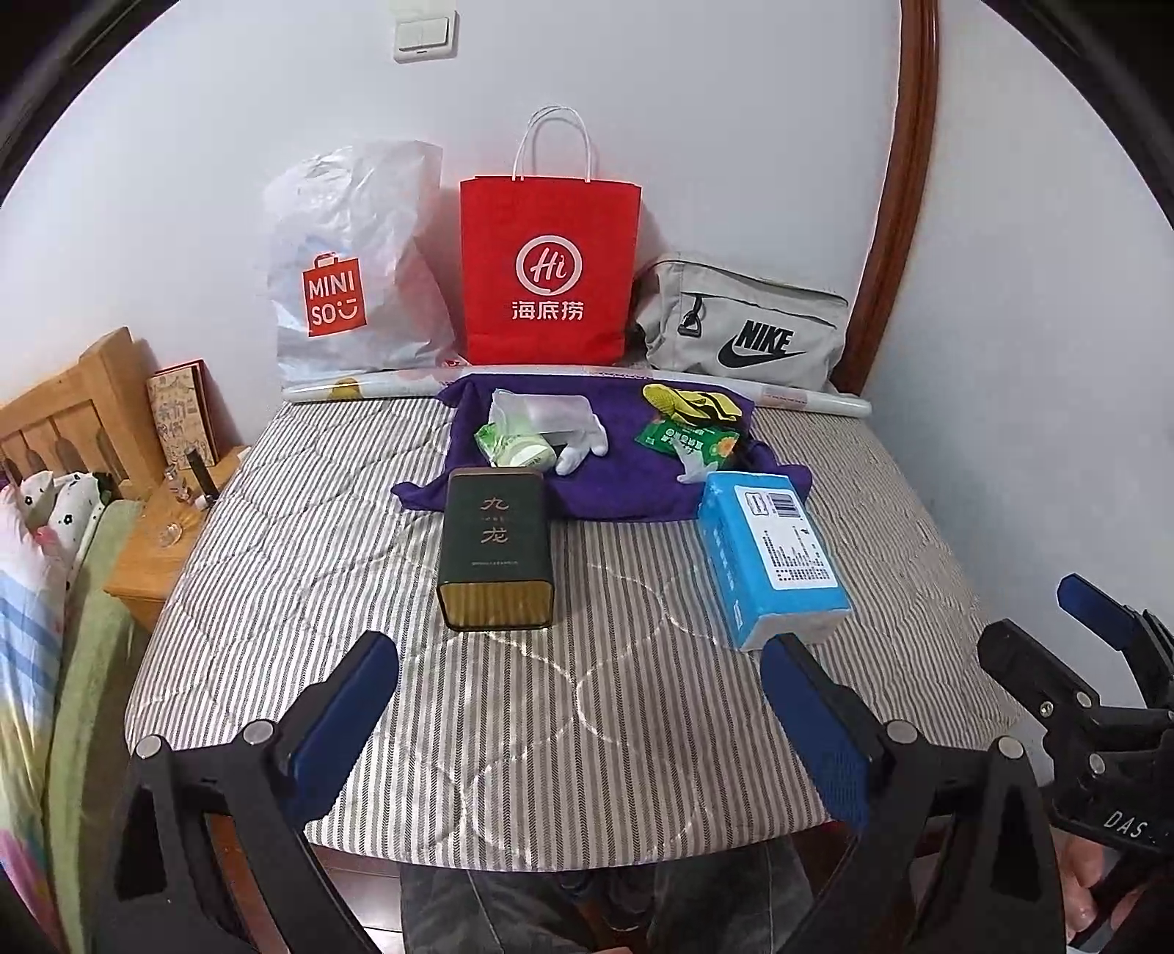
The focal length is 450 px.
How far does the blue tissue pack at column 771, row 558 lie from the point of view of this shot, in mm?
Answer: 328 mm
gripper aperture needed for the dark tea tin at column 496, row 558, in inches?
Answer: 3.1 in
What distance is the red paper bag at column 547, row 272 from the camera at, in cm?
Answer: 53.1 cm
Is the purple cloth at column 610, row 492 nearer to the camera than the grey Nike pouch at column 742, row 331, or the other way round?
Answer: the purple cloth
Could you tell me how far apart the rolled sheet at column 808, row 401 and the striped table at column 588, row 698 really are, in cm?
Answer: 54.8 cm
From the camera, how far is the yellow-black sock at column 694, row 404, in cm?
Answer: 45.1 cm
